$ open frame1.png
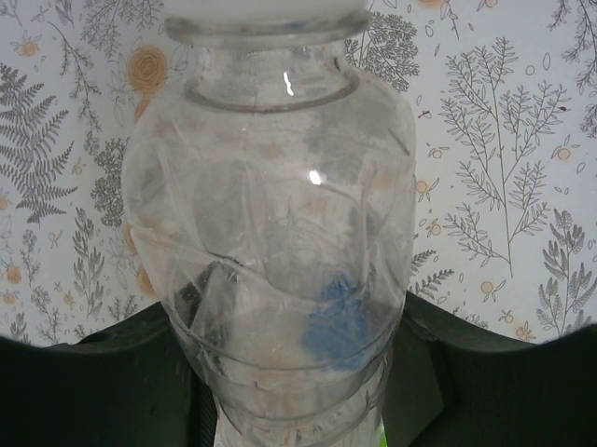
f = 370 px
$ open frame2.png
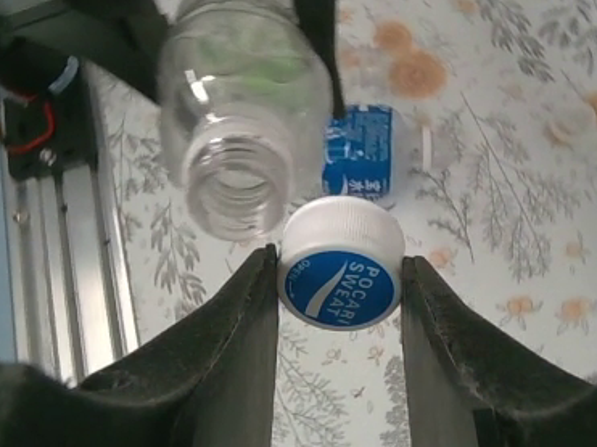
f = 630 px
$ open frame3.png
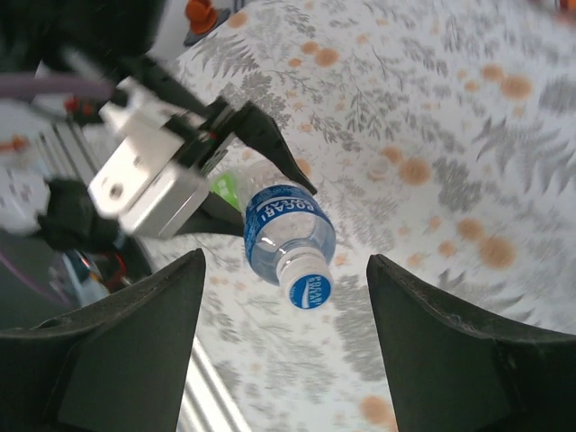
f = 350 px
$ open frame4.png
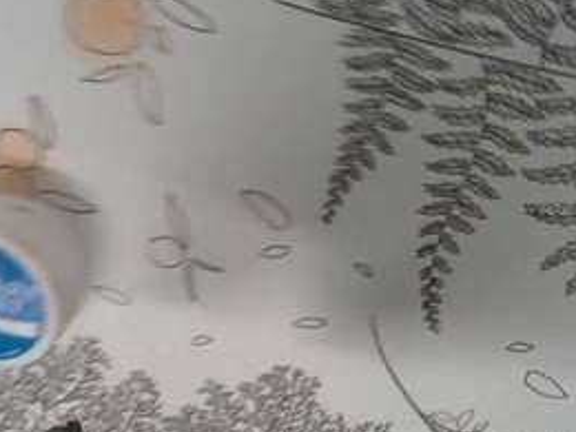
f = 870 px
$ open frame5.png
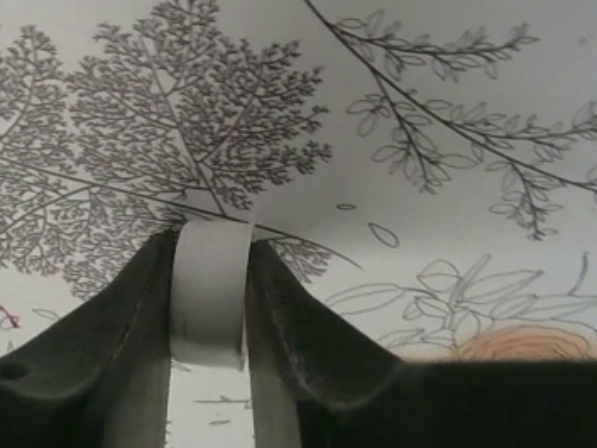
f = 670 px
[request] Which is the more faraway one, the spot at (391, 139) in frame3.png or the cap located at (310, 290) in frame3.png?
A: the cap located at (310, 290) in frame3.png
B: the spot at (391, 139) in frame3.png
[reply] B
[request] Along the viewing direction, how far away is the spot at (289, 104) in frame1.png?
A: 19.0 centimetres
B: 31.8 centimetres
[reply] B
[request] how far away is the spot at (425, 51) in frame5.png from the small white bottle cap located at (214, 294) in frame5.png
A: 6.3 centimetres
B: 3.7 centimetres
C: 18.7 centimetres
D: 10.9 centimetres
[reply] A
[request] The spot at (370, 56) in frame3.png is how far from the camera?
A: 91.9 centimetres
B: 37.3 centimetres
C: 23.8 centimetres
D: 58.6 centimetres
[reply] D
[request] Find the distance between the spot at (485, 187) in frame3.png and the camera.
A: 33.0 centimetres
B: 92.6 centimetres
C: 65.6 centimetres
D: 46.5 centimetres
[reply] D
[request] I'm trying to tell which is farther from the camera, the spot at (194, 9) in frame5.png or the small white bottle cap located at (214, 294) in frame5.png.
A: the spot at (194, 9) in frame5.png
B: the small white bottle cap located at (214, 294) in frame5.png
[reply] B
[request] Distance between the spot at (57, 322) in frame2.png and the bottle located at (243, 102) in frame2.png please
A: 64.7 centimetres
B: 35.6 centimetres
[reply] B
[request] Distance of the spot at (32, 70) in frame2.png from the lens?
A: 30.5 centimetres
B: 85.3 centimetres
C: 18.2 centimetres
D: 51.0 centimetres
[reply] D
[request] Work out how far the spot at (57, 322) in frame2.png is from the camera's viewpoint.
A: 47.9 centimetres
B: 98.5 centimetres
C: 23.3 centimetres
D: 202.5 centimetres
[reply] A
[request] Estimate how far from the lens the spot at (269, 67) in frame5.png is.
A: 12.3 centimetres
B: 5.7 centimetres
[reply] A
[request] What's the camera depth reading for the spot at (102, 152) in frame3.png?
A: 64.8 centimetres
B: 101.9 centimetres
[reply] A
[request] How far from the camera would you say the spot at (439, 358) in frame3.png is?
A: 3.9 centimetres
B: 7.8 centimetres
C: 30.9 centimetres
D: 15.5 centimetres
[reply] B
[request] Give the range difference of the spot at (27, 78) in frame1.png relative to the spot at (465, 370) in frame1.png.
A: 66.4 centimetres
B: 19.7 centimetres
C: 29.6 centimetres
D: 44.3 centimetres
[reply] C
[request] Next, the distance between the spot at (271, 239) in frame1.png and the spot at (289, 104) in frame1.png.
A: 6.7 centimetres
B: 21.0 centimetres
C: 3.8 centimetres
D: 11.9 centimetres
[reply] D
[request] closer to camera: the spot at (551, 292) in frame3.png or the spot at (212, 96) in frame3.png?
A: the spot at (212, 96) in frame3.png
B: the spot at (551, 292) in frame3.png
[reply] B
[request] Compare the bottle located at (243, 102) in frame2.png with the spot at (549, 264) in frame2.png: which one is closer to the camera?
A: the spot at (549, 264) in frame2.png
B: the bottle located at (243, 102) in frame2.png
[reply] B
